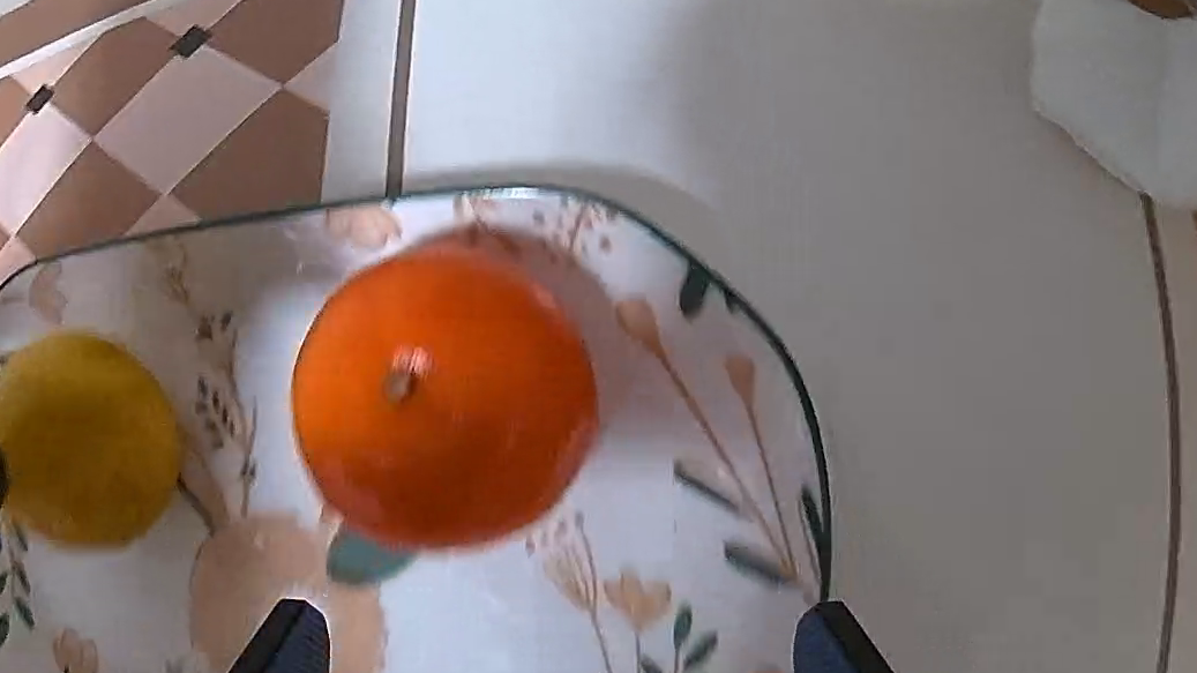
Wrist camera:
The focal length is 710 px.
What's the actual width across the orange @ (444,383)? Measure in centimeters. Return JSON. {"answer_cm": 5.7}
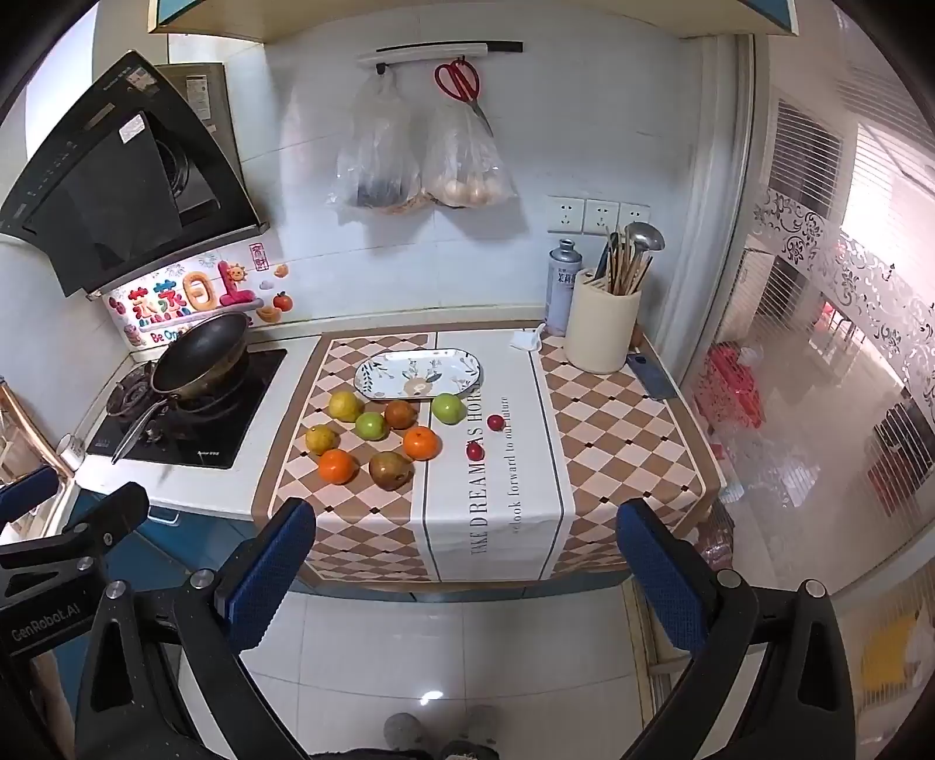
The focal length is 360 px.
What's the actual width across the brown round fruit @ (391,470)? Measure in centimeters. Return JSON. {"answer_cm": 6.9}
